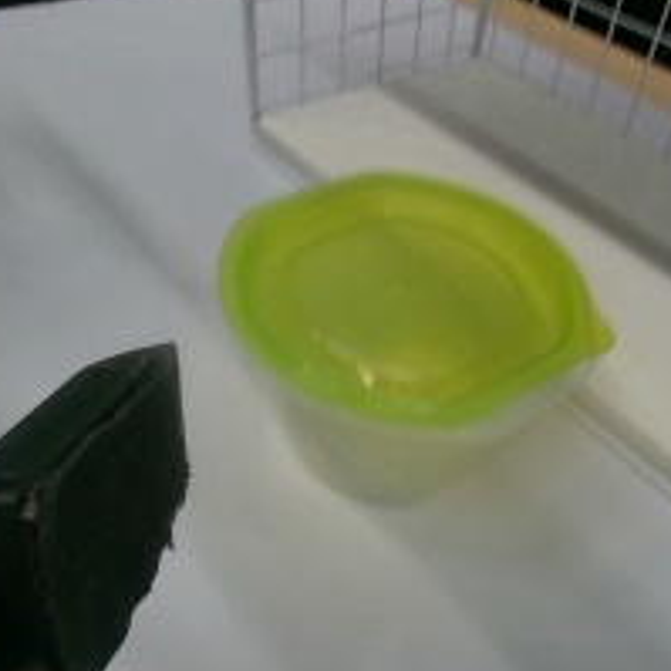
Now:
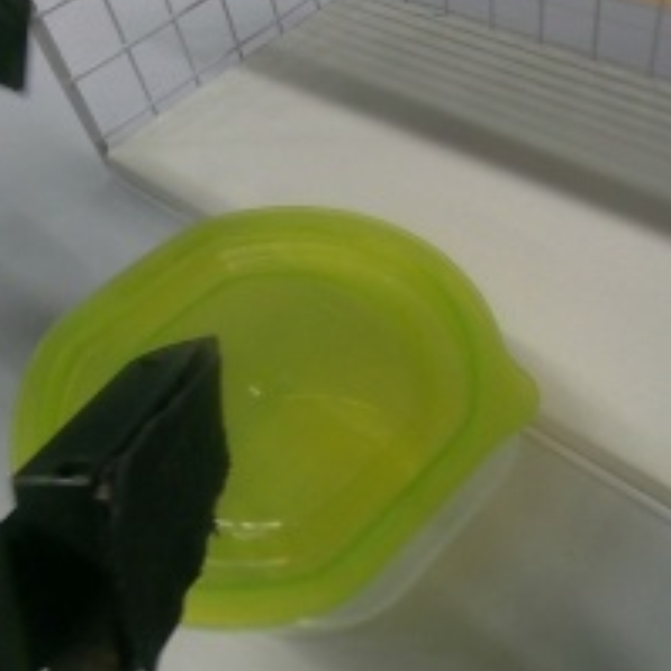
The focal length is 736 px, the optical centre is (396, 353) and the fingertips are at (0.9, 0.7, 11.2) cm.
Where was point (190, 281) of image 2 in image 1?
[355, 208]
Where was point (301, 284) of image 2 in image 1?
[438, 235]
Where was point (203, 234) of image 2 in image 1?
[370, 181]
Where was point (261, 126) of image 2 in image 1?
[392, 135]
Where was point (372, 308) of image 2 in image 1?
[492, 262]
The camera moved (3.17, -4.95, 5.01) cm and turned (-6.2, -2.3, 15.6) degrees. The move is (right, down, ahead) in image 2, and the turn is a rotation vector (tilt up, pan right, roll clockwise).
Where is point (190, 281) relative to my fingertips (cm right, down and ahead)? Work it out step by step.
In image 1: (355, 208)
Lens distortion: small
Corrected for the turn = (355, 208) rotated by (6.2, 2.3, -15.6) degrees = (334, 138)
Disparity in x = 334 - 190 = 144 px
Pixels from centre = 334 - 396 = -62 px
Depth = (focal length × move right - pixels from centre × move ahead) / disparity = (736 × 3.17 - (-62) × 5.01) / 144 = (2333.12 - (-310.62)) / 144 = 2643.74 / 144 = 18.4 cm
Right of the camera = (x - centre x) × depth / focal length = (190 - 396) × 18.4 / 736 = -5.1 cm
Down from the camera = (y - centre y) × depth / focal length = (281 - 353) × 18.4 / 736 = -1.8 cm
Offset = (right, down, depth) - fingertips = (-5.1, -1.8, 18.4) - (0.9, 0.7, 11.2) = (-6.0, -2.5, 7.2) cm
Would closing now pinch that exact spot? no
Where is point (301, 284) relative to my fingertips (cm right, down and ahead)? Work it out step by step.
In image 1: (438, 235)
Lens distortion: small
Corrected for the turn = (438, 235) rotated by (6.2, 2.3, -15.6) degrees = (424, 141)
Disparity in y = 141 - 284 = -143 px
Pixels from centre = 141 - 353 = -212 px
Depth = (focal length × move down - pixels from centre × move ahead) / disparity = (736 × (-4.95) - (-212) × 5.01) / (-143) = (-3643.2 - (-1062.12)) / (-143) = -2581.08 / (-143) = 18.0 cm
Right of the camera = (x - centre x) × depth / focal length = (301 - 396) × 18.0 / 736 = -2.3 cm
Down from the camera = (y - centre y) × depth / focal length = (284 - 353) × 18.0 / 736 = -1.7 cm
Offset = (right, down, depth) - fingertips = (-2.3, -1.7, 18.0) - (0.9, 0.7, 11.2) = (-3.2, -2.4, 6.8) cm
Would closing now pinch that exact spot? no
